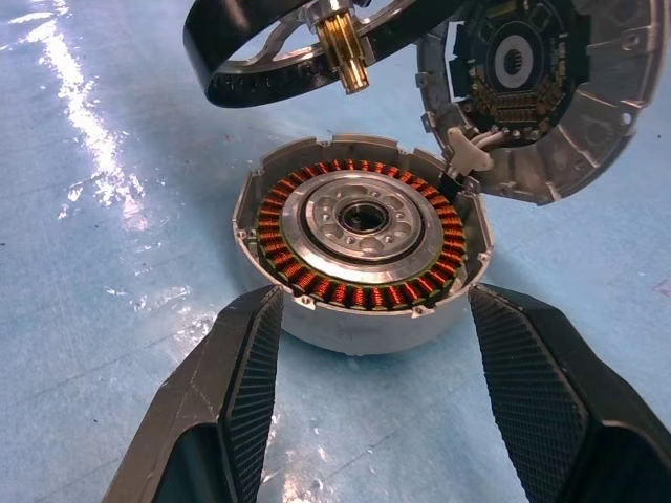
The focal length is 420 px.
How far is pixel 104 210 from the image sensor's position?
18.3 centimetres

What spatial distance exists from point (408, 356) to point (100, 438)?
10.4 cm

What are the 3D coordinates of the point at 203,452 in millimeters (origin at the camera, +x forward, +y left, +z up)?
(61, 19, -30)

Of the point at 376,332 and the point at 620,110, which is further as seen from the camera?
the point at 376,332

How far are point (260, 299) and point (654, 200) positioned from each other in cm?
25.1

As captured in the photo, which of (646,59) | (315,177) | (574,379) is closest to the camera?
(574,379)

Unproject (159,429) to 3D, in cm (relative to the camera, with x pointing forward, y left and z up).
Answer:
(6.0, 2.5, -2.6)

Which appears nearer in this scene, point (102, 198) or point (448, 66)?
point (448, 66)

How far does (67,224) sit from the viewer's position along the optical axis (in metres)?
0.176

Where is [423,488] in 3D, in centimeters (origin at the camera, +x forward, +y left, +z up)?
(12.4, -2.8, -7.2)

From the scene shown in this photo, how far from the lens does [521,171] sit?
0.131m

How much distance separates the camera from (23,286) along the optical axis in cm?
15.4

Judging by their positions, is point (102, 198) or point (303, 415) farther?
point (102, 198)

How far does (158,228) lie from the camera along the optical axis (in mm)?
178

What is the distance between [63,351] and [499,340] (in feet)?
0.451

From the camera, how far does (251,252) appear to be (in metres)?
0.140

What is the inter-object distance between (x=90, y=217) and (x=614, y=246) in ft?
0.823

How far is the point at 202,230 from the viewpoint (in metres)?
0.181

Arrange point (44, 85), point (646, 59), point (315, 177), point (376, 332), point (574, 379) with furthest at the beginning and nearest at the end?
1. point (44, 85)
2. point (315, 177)
3. point (376, 332)
4. point (646, 59)
5. point (574, 379)

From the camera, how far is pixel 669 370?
0.164m

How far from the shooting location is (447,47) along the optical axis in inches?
5.78

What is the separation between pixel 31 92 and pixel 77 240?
0.450ft

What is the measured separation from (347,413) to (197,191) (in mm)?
123
